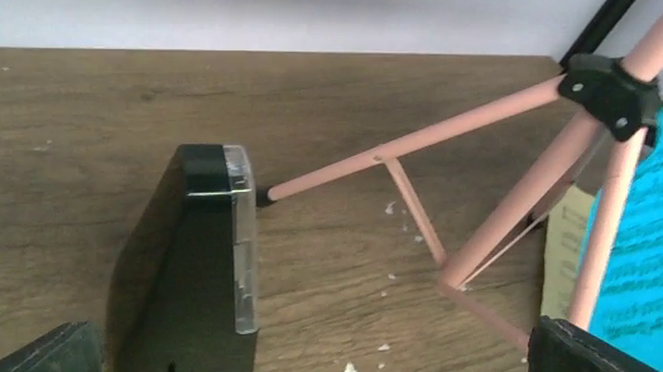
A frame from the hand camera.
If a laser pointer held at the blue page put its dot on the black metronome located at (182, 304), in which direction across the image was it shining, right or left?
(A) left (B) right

(A) left

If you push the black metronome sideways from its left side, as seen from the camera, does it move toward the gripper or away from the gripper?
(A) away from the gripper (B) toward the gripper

(B) toward the gripper

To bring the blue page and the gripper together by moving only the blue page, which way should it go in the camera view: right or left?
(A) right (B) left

(B) left

